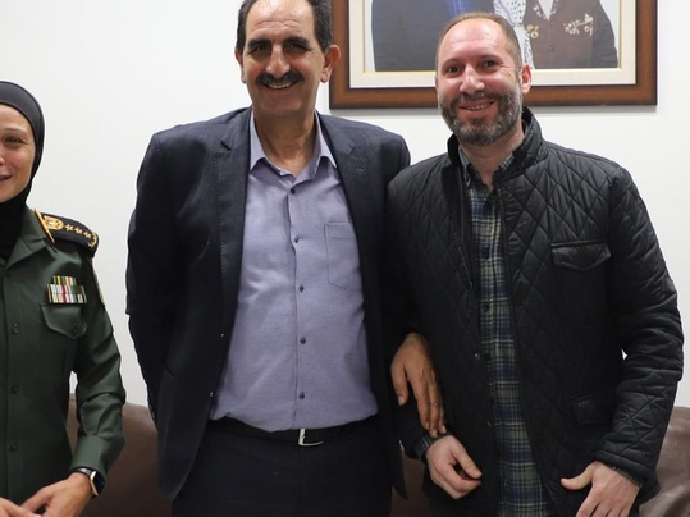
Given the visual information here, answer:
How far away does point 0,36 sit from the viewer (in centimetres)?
275

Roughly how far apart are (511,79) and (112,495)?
1.51 metres

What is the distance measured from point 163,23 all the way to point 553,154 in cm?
141

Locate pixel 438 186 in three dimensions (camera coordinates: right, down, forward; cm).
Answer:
(17, -13, 177)

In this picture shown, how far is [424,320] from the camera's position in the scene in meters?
1.80

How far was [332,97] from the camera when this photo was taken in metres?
2.73

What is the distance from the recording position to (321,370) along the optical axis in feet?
5.75

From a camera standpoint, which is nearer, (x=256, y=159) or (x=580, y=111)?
(x=256, y=159)

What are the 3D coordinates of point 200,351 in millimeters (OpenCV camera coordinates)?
(-255, 164, 1746)

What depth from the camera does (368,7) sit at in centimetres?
270

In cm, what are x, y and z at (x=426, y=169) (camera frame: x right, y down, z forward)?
(15, -16, 182)

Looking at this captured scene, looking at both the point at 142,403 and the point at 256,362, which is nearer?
the point at 256,362

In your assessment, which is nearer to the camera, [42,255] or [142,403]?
[42,255]

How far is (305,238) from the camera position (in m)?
1.77

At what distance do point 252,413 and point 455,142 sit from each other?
600 mm

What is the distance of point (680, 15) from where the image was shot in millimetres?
2683

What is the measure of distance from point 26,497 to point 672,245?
1833mm

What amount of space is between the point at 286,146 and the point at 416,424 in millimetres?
559

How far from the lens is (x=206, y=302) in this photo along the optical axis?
175cm

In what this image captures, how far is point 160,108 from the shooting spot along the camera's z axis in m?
2.76

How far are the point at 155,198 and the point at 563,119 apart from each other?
1325 mm
